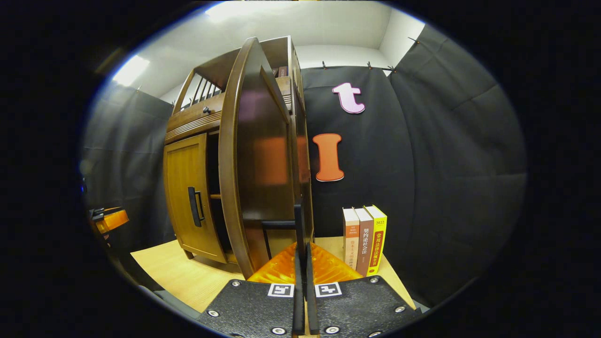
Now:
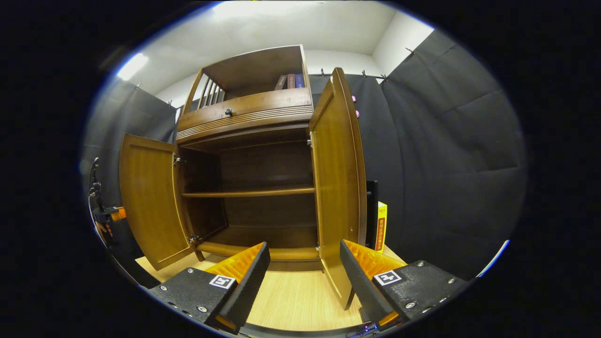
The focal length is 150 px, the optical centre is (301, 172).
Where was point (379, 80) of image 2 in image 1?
[387, 72]
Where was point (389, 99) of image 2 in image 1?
[398, 91]
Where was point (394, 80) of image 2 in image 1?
[402, 71]
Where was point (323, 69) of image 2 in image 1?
[325, 62]
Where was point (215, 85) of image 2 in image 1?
[209, 84]
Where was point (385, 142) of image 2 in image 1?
[394, 139]
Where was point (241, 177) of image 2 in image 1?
hidden
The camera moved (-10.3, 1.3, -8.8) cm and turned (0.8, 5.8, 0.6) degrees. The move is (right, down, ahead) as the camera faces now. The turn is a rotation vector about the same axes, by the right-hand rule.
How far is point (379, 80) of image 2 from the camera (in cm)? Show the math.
Match in image 1: (387, 72)
Lens distortion: too large to triangulate
Depth by eye ≈ 103.7 cm
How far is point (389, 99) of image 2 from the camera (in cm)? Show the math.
Match in image 1: (398, 91)
Lens distortion: too large to triangulate
Depth by eye ≈ 97.5 cm
